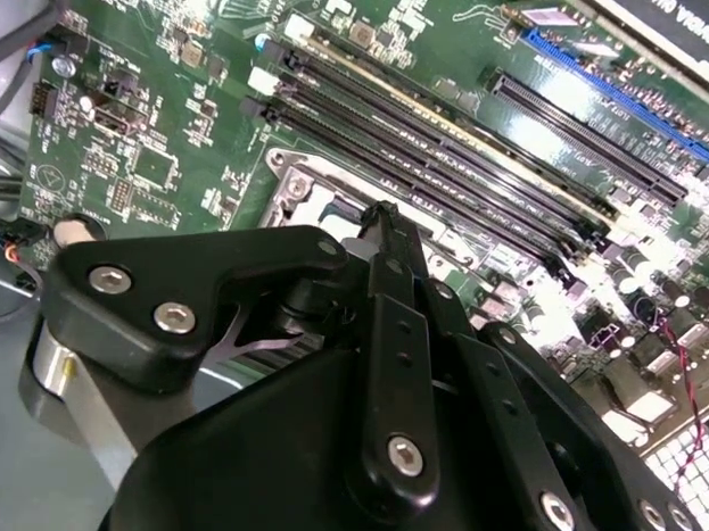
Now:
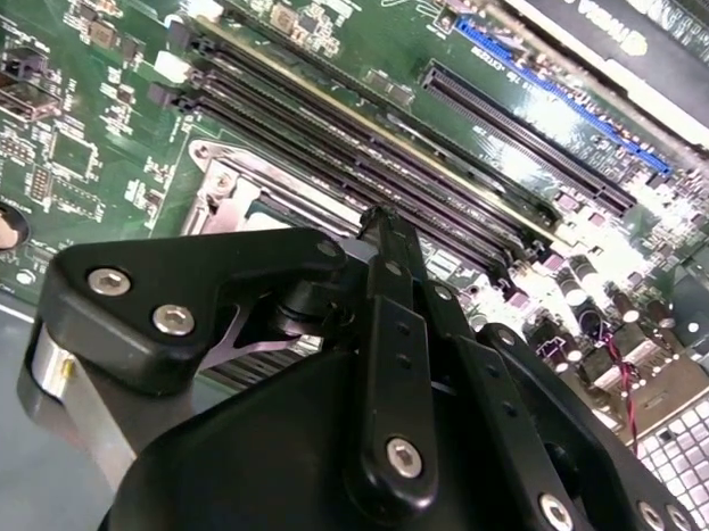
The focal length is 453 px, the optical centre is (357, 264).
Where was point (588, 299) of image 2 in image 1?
[639, 287]
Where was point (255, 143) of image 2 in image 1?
[330, 150]
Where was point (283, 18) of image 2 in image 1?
[363, 34]
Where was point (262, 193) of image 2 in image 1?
[335, 197]
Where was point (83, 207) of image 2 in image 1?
[160, 216]
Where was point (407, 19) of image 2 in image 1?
[476, 32]
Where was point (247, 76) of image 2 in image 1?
[326, 88]
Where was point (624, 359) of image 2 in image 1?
[678, 343]
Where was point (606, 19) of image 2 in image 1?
[699, 26]
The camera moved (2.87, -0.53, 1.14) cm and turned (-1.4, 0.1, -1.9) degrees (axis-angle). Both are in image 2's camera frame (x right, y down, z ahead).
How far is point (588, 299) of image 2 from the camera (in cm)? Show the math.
Match in image 1: (639, 287)
Lens distortion: small
Without the rotation = (639, 287) rotated by (1.4, -0.1, 1.9) degrees = (637, 285)
Disparity in x = 637 − 588 = 49 px
Pixels from centre = 637 − 357 = 280 px
Depth = (focal length × move right − pixels from centre × move ahead) / disparity = (453 × 2.87 − 280 × 1.14) / 49 = (1300.11 − 319.2) / 49 = 980.91 / 49 = 20.0 cm
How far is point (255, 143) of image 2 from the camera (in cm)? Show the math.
Match in image 1: (330, 150)
Lens distortion: small
Without the rotation = (330, 150) rotated by (1.4, -0.1, 1.9) degrees = (333, 137)
Disparity in x = 333 − 255 = 78 px
Pixels from centre = 333 − 357 = -24 px
Depth = (focal length × move right − pixels from centre × move ahead) / disparity = (453 × 2.87 − (-24) × 1.14) / 78 = (1300.11 − (-27.36)) / 78 = 1327.47 / 78 = 17.0 cm
